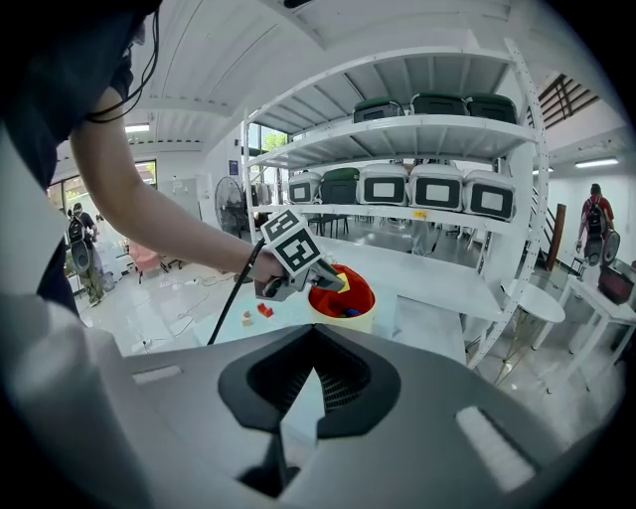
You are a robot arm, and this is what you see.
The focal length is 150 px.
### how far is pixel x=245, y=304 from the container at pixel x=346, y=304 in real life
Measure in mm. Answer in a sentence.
The vector from the container at pixel x=346, y=304 to pixel x=245, y=304 has a length of 428 millimeters.

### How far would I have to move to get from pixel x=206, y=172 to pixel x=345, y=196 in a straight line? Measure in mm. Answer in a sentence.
From pixel x=206, y=172 to pixel x=345, y=196 it is 4157 millimeters.

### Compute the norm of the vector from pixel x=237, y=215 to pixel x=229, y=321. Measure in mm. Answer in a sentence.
The Euclidean distance from pixel x=237, y=215 to pixel x=229, y=321 measures 4102 millimeters.

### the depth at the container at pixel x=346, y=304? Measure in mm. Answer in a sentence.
The picture puts the container at pixel x=346, y=304 at a depth of 452 millimeters.

